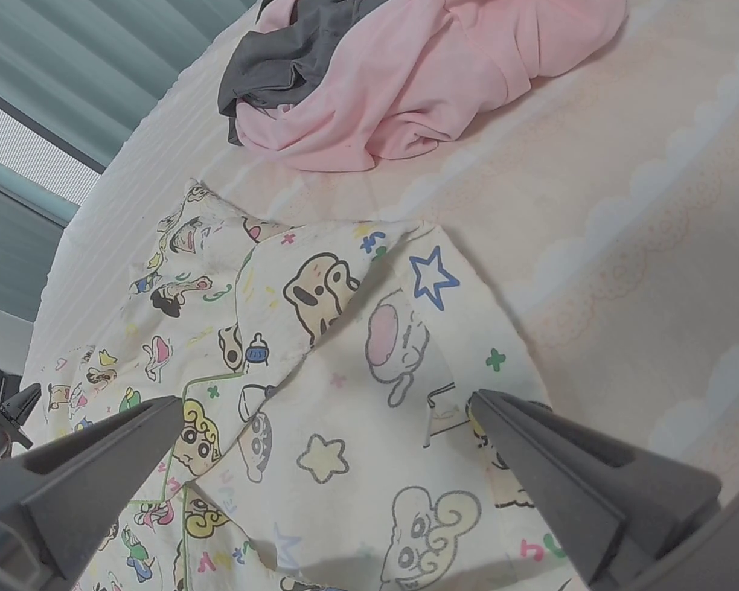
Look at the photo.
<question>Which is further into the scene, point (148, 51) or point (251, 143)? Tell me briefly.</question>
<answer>Point (148, 51), I'd say.</answer>
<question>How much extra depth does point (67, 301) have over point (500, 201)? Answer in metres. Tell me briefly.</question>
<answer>I'd say 0.356 meters.</answer>
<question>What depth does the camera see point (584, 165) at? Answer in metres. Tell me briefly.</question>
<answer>0.127 meters, roughly.</answer>
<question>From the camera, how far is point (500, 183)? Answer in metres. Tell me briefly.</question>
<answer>I'd say 0.146 meters.</answer>
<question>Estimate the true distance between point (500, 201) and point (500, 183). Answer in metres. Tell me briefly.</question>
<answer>0.010 meters or so.</answer>
